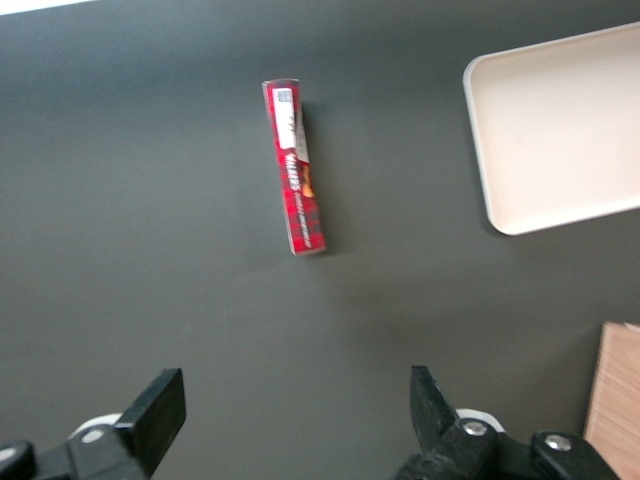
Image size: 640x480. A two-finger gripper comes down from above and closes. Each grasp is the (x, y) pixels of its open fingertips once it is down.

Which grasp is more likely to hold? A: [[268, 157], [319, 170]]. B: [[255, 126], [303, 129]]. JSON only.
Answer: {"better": "A", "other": "off_balance"}

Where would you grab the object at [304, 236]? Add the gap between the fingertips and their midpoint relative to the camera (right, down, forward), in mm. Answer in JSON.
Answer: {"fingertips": [[273, 175], [316, 168]], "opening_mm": 59, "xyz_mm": [-37, -98, 521]}

